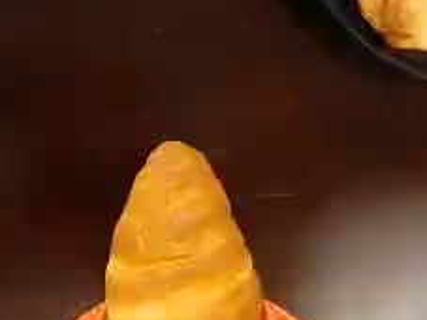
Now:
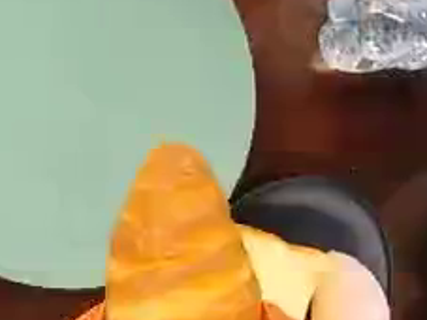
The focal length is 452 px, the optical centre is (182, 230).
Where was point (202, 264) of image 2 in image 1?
moved
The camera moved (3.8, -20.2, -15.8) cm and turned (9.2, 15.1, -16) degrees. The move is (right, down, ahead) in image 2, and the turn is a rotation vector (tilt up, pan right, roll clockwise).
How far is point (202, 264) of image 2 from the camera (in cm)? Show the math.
In image 1: it moved, so can't triangulate
Depth: about 16.6 cm
